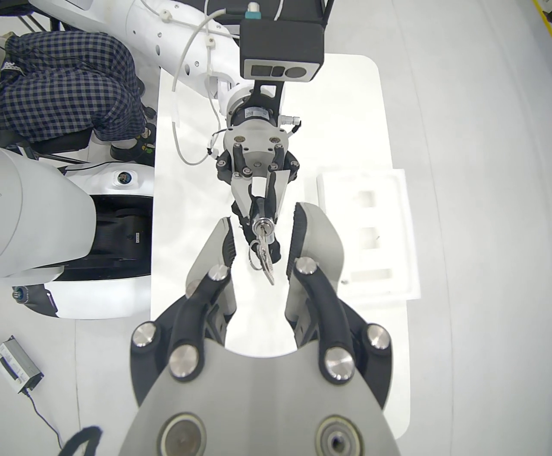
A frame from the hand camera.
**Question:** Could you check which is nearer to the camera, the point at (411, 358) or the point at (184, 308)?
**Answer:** the point at (184, 308)

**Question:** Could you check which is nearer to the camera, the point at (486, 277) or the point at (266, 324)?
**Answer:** the point at (266, 324)

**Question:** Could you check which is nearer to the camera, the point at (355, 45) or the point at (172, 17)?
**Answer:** the point at (172, 17)

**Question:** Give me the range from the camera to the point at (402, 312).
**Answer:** about 48.1 cm

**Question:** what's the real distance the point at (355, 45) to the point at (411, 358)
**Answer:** about 194.0 cm

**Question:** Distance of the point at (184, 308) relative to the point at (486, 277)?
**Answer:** about 172.5 cm

